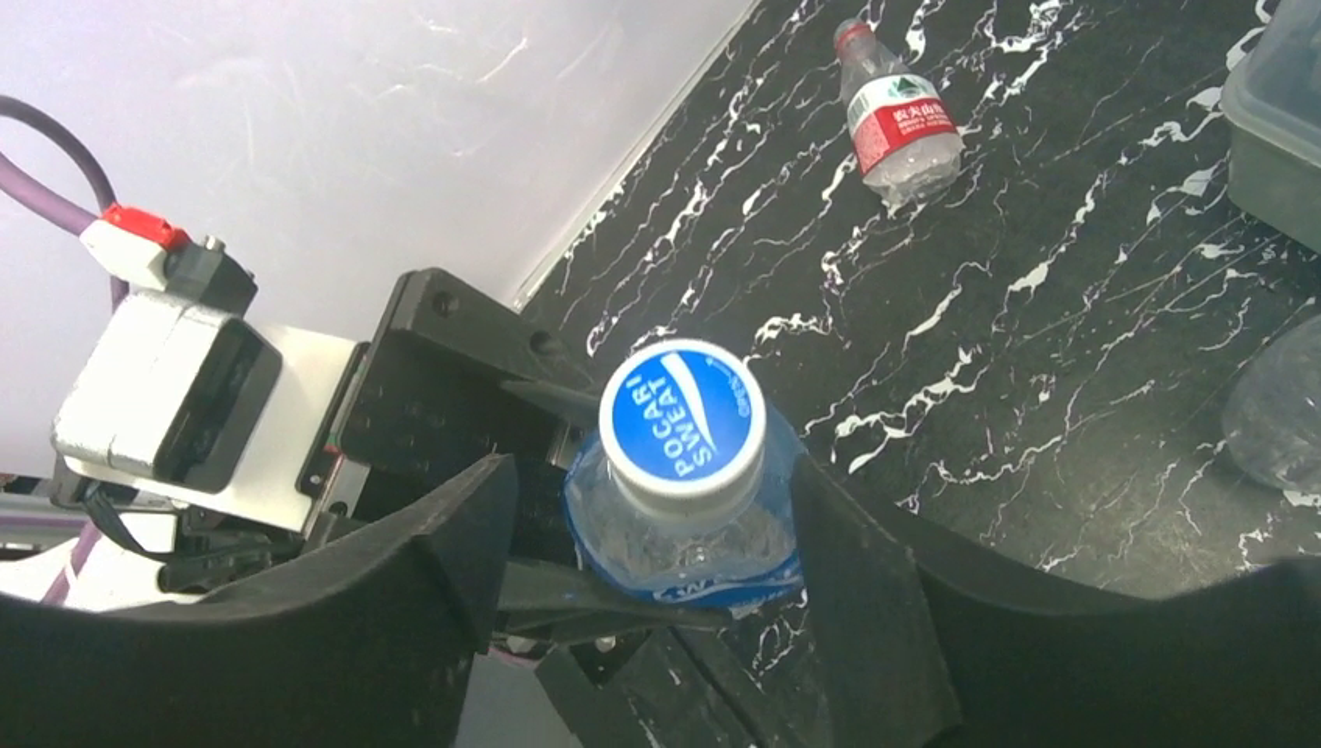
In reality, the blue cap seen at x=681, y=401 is 2.9 centimeters wide.
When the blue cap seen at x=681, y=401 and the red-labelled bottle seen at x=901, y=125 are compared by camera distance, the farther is the red-labelled bottle.
